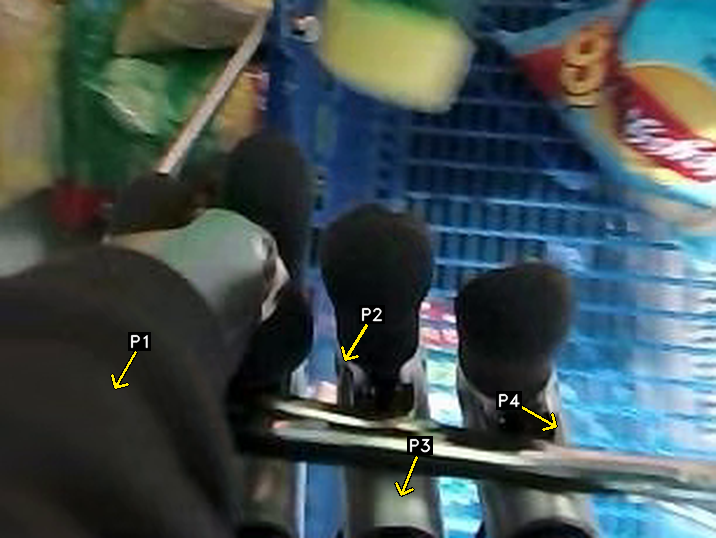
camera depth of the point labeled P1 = 0.062 metres
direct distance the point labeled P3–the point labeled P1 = 0.071 metres
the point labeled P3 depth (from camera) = 0.122 metres
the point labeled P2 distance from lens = 0.136 metres
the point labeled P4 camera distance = 0.124 metres
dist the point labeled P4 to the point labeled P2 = 0.038 metres
